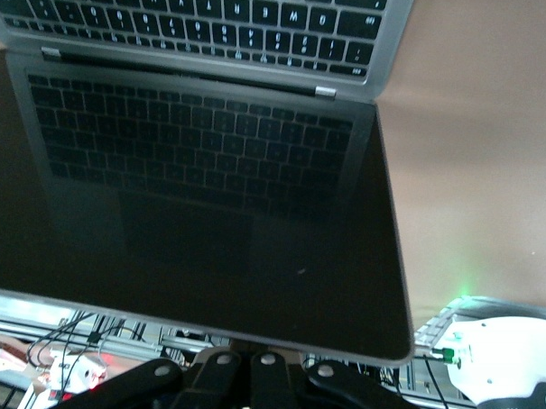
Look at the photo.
<question>Estimate depth: the lid seen at (214, 222). (Unit: metres) Digits only.</question>
<answer>0.155</answer>
<question>What's the distance to the point at (459, 94) from the camera position (metres)? Digits only.</question>
<answer>0.258</answer>
<question>From where this photo was taken, how far away is the point at (253, 303) (metres)? Digits only.</question>
<answer>0.126</answer>
<question>Estimate how far the lid seen at (214, 222) lies from the point at (134, 250) in the physical scene. (Unit: metres) Digits only.</question>
<answer>0.034</answer>
<question>Is the point at (147, 120) more in the foreground than the point at (349, 324)?</question>
<answer>no</answer>
<question>What is the distance between the camera and the point at (376, 145) (metres)? Digits only.</question>
<answer>0.217</answer>
<question>The point at (134, 250) — depth (metres)? Digits only.</question>
<answer>0.139</answer>
